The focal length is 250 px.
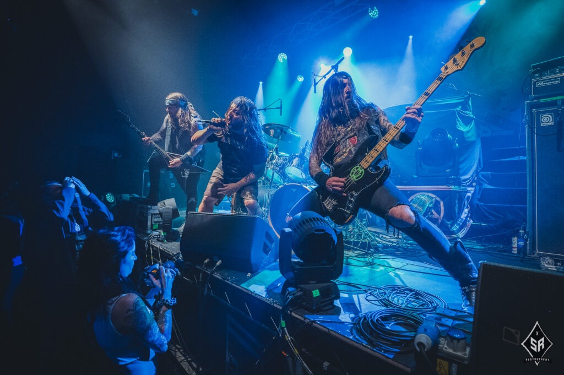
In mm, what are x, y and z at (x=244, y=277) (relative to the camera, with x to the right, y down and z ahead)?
(-401, 974, 2682)

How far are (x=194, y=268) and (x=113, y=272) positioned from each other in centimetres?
97

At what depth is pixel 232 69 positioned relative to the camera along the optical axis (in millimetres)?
10289

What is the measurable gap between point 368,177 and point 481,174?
6.55 metres

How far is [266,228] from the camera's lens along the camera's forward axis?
297 centimetres

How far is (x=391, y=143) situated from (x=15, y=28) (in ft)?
32.4

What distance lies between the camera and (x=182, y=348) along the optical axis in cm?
356

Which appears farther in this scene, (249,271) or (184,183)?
(184,183)

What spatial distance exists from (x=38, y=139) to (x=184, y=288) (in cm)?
730

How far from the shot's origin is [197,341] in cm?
325

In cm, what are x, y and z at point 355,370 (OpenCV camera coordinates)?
(45, 111, 151)

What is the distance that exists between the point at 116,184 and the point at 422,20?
37.9 ft

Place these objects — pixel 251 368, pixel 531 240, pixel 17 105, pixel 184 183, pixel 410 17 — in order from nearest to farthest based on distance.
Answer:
pixel 251 368
pixel 531 240
pixel 184 183
pixel 17 105
pixel 410 17

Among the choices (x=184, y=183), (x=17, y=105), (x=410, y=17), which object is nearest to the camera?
(x=184, y=183)

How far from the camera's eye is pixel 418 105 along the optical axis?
2271 millimetres

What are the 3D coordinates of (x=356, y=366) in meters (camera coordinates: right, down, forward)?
(0.45, 1.09, 1.51)

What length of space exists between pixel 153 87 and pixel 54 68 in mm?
2632

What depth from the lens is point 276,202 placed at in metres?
4.73

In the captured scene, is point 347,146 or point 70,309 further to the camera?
point 70,309

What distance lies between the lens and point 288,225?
2.08m

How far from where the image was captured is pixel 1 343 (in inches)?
132

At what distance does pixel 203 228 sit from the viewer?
9.82 feet

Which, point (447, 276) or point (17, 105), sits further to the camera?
point (17, 105)
